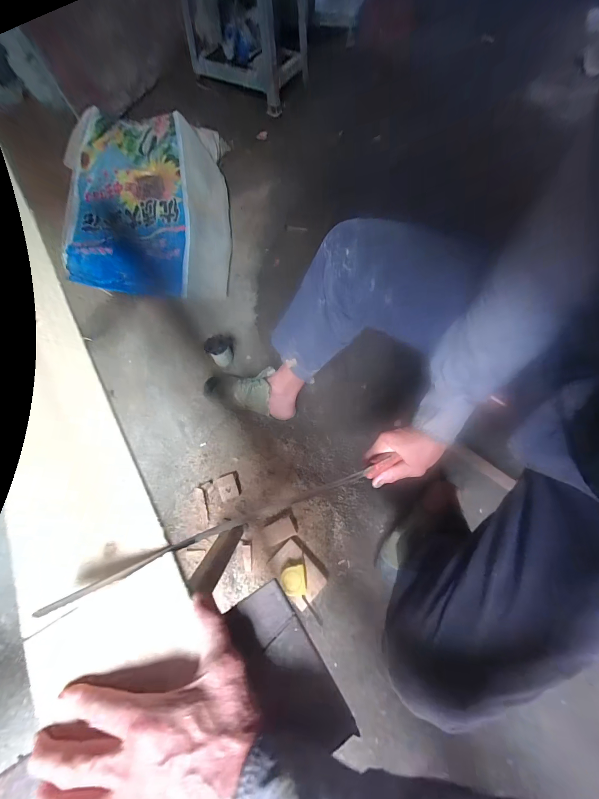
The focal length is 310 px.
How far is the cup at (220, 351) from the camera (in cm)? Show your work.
Edges: (220, 334), (221, 368)
Physical size ≈ 9.5 cm
Apparent size = √((221 − 220)² + (368 − 334)²) = 34 px
Depth = focal length × physical size ÷ apparent size = 310 × 9.5 ÷ 34 = 86.6 cm
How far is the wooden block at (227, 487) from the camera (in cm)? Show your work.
Edges: (223, 475), (234, 499)
Physical size ≈ 6.5 cm
Apparent size = √((234 − 223)² + (499 − 475)²) = 26 px
Depth = focal length × physical size ÷ apparent size = 310 × 6.5 ÷ 26 = 77.5 cm
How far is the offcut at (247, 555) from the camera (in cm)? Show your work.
Edges: (247, 541), (247, 572)
Physical size ≈ 7.2 cm
Apparent size = 572 − 541 = 31 px
Depth = focal length × physical size ÷ apparent size = 310 × 7.2 ÷ 31 = 72.0 cm
